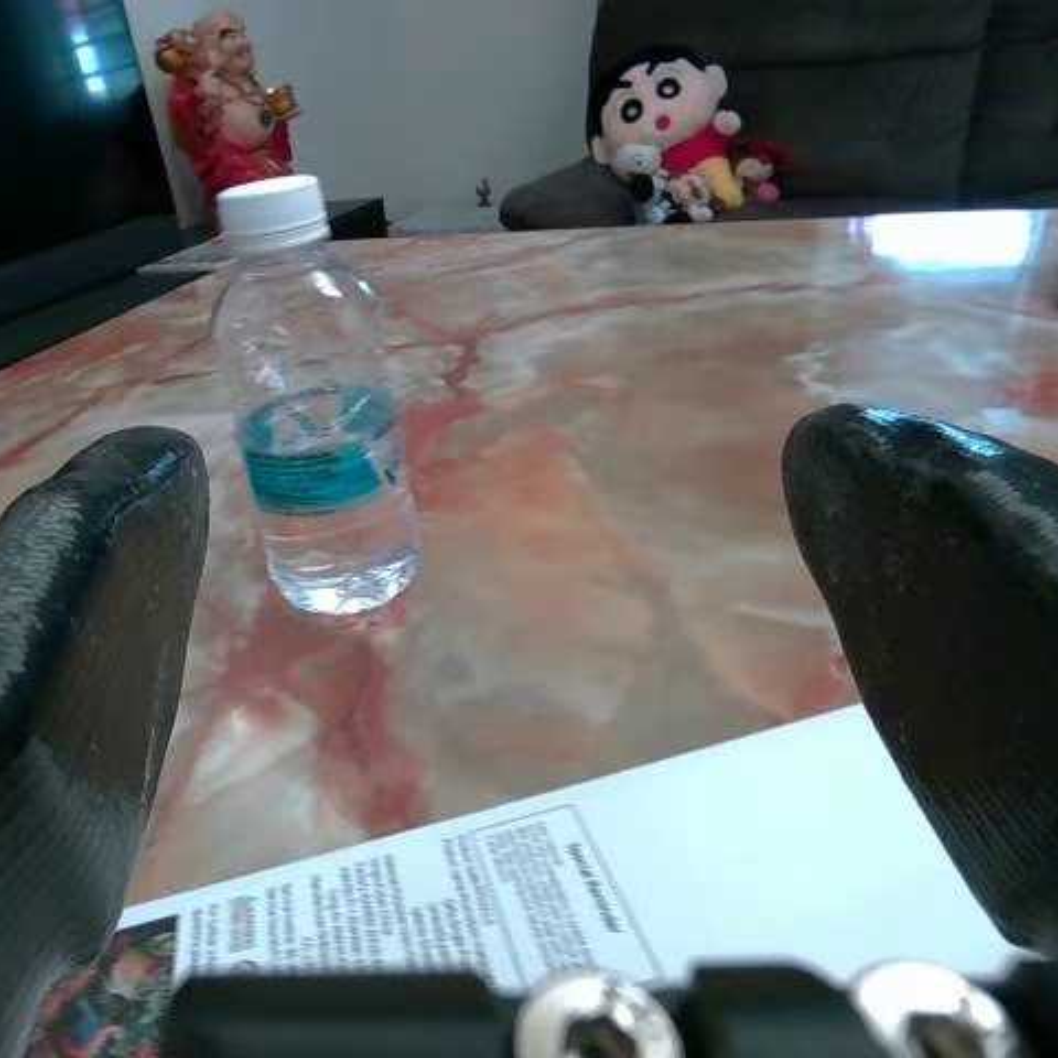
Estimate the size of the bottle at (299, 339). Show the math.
Actual size ≈ 13.6 cm
Opposite edges: (268, 182), (354, 612)
Size in pixels = √((354 - 268)² + (612 - 182)²) = 439 px
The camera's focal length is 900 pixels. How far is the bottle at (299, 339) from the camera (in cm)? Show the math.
Depth = focal length · actual size / size in pixels = 900 · 13.6 / 439 = 27.9 cm
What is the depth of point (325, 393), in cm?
26.7
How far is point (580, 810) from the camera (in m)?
0.213
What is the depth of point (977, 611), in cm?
7.0
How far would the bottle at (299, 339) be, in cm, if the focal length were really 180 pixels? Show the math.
Depth = focal length · actual size / size in pixels = 180 · 13.6 / 439 = 5.6 cm
